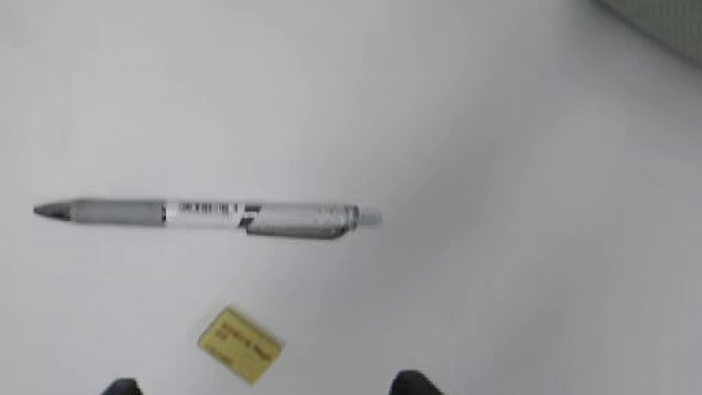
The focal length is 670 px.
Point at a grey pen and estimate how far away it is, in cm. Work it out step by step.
Position in the image: (207, 214)
Opposite edges: (36, 214), (380, 222)
Size in the image = sqrt((380 - 36)**2 + (222 - 214)**2) = 344 px
True size ~ 14.8 cm
Distance = focal length * true size / size in the image = 670 * 14.8 / 344 = 28.8 cm
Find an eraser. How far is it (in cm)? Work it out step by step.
Position in the image: (243, 346)
Opposite edges: (210, 321), (270, 366)
Size in the image = sqrt((270 - 210)**2 + (366 - 321)**2) = 75 px
True size ~ 3.4 cm
Distance = focal length * true size / size in the image = 670 * 3.4 / 75 = 30.4 cm
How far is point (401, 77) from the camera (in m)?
0.282
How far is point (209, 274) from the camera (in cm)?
30.0
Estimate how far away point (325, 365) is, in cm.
31.5
